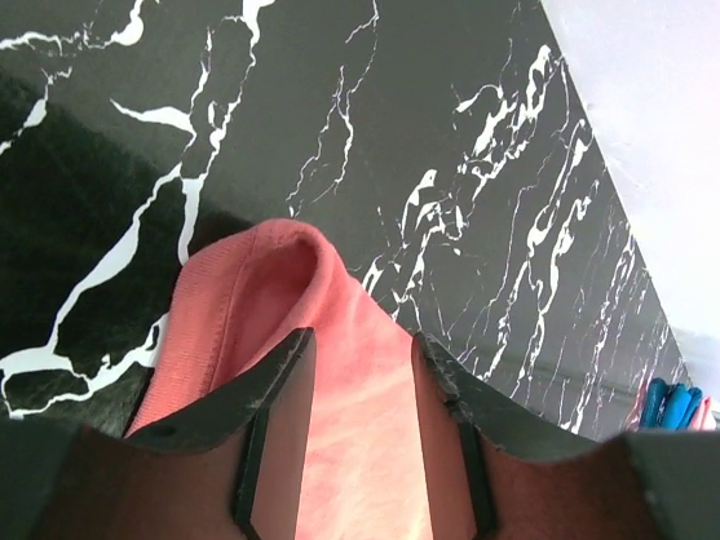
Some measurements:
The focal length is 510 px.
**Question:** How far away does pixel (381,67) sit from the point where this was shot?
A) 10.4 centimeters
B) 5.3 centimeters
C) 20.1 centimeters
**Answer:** C)

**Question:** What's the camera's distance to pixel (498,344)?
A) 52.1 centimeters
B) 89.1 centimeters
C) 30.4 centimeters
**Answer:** C)

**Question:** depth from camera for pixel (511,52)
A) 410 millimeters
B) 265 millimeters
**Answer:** B)

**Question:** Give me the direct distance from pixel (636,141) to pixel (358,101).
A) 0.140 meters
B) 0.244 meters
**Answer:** B)

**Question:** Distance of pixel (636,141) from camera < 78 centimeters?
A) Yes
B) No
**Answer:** A)

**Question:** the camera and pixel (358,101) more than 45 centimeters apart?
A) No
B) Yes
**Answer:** A)

